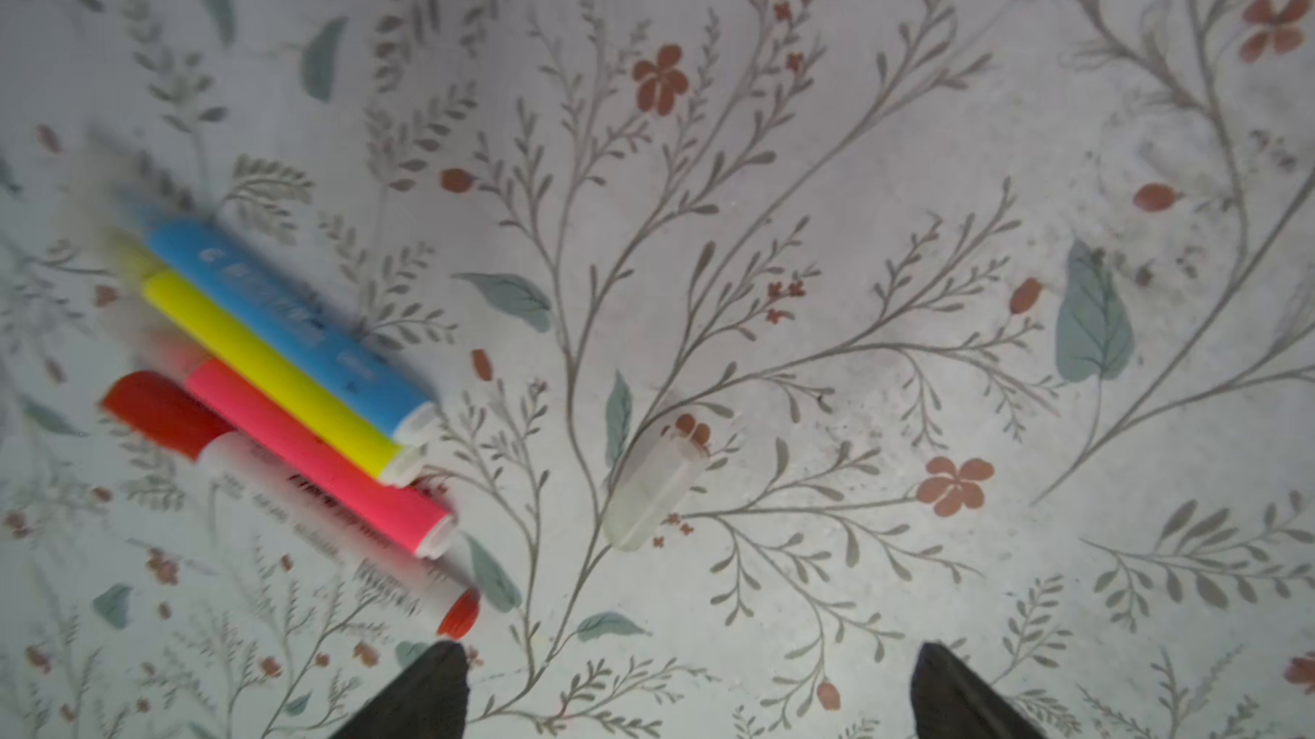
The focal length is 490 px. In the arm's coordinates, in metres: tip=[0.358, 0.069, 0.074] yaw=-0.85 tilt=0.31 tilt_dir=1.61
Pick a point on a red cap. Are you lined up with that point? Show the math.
Red cap: at (147, 401)
Where the gripper would land: (733, 514)
Offset right in the image ~ -0.202 m
Offset up in the image ~ 0.027 m
Image right, in the arm's axes = (cos(yaw), sin(yaw)) = (cos(-0.85), sin(-0.85)) = (0.660, -0.751)
Image up, in the arm's axes = (-sin(yaw), cos(yaw)) = (0.751, 0.660)
Move = offset right * image right + offset up * image up = -0.202 * (0.660, -0.751) + 0.027 * (0.751, 0.660) = (-0.113, 0.170) m
Target = tip + move = (0.358, 0.069) + (-0.113, 0.170) = (0.245, 0.239) m
Distance to move = sqrt((-0.113)**2 + 0.170**2) = 0.204 m
Lined up (within 0.02 m)? 0.204 >= 0.02, so no
